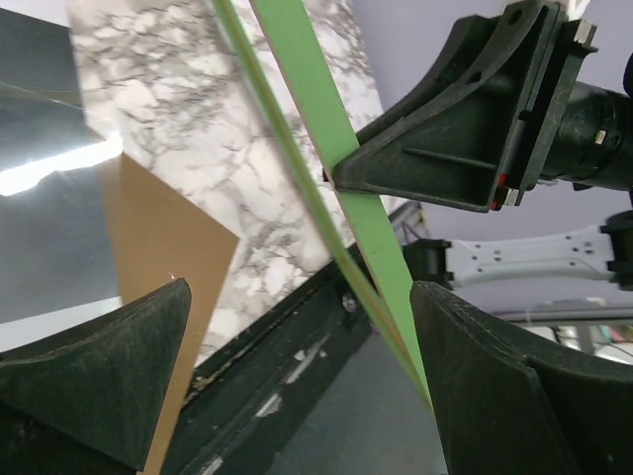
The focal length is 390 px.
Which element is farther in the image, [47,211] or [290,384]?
[290,384]

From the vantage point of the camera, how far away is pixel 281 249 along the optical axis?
1.636ft

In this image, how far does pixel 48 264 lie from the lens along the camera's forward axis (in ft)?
0.923

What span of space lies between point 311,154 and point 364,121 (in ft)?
0.709

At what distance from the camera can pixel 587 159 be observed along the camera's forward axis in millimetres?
216

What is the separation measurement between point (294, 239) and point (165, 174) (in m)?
0.197

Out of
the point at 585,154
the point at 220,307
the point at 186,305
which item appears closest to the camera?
the point at 186,305

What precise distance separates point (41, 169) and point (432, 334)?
0.998ft

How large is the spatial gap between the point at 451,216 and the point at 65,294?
768 mm

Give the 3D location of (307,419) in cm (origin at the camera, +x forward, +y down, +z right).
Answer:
(48.9, 22.4, -1.5)

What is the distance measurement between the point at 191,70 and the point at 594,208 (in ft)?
2.441

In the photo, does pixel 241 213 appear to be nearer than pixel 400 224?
Yes

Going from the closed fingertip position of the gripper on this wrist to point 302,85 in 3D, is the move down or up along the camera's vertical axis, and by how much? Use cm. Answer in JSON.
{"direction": "up", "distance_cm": 9.4}

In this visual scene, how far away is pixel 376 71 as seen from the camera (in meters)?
0.816

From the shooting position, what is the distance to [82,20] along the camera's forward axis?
331 mm

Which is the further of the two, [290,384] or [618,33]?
[618,33]

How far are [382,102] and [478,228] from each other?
0.345m

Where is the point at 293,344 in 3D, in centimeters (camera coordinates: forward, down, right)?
(49.2, 13.0, -3.3)

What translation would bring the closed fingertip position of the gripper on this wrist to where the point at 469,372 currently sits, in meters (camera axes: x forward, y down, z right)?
(-0.054, 0.014, 0.044)

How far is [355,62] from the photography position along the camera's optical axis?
2.458ft

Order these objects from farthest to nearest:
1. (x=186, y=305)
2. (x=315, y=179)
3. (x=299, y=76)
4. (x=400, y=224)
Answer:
(x=400, y=224), (x=315, y=179), (x=299, y=76), (x=186, y=305)

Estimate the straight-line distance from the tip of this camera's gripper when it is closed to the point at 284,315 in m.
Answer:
0.348

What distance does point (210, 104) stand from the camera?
434mm

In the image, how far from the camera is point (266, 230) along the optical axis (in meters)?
0.481

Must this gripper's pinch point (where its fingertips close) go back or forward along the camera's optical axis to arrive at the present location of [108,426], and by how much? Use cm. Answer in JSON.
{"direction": "back", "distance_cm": 5.9}

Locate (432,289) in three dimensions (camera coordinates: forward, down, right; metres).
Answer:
(0.129, 0.016, 0.038)

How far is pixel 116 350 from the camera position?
0.093 metres
